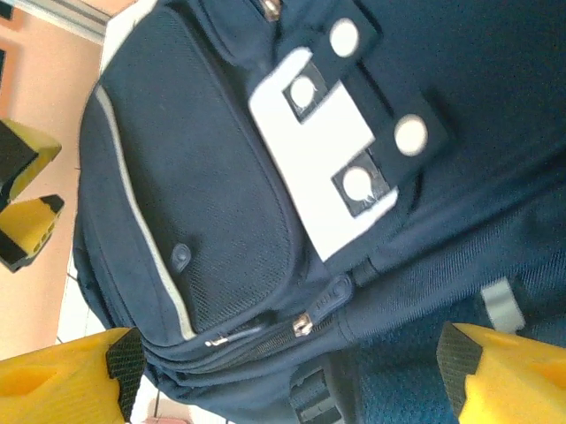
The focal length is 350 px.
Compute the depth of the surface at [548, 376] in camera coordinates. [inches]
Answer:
2.7
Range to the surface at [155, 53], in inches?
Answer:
10.2
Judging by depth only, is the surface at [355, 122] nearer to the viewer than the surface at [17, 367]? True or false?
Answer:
False.
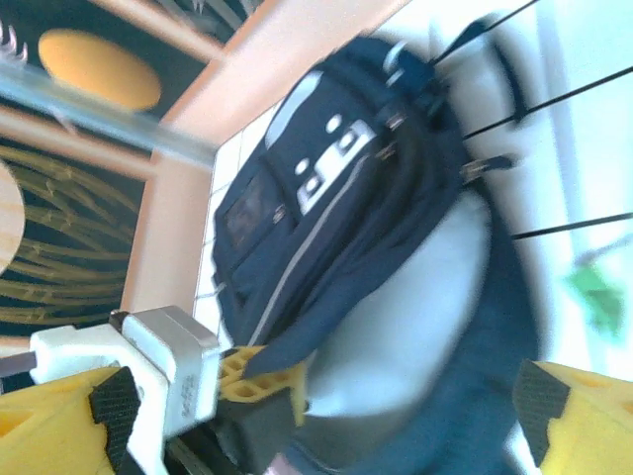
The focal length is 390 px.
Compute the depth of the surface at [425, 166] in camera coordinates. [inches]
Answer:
12.5
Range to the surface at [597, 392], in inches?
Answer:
2.8
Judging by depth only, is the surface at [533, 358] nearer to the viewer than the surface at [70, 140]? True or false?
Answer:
True.
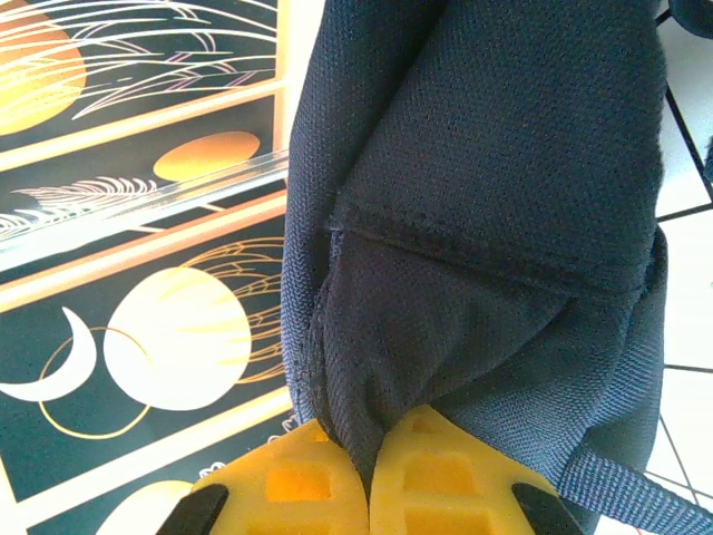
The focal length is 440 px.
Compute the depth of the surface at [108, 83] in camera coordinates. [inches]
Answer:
18.2
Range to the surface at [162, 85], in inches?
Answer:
19.8
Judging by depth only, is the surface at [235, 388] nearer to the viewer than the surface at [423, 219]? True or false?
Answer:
False.
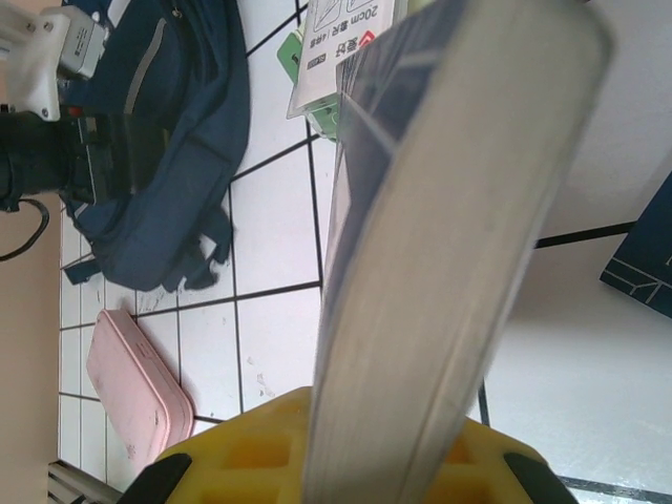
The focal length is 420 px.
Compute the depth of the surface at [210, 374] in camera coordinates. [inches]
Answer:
14.1
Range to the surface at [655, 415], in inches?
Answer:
6.0
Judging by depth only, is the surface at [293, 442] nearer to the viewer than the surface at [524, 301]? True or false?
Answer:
True.
